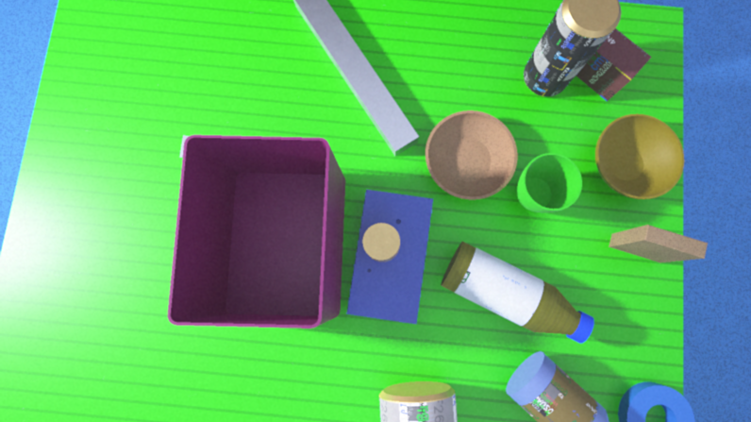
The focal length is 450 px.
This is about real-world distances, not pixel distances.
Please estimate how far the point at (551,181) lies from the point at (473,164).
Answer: Approx. 88 millimeters
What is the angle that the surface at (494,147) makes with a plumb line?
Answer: Approx. 59°
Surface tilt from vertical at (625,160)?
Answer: Approx. 90°
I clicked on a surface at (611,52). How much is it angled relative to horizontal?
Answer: Approx. 0°
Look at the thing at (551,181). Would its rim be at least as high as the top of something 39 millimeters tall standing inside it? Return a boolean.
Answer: True
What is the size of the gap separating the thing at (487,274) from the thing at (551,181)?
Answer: Approx. 62 millimeters
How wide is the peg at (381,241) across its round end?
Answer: Approx. 36 millimeters
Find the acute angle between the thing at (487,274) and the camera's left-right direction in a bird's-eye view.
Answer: Approx. 27°
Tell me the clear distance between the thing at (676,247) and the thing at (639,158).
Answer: Approx. 36 millimeters
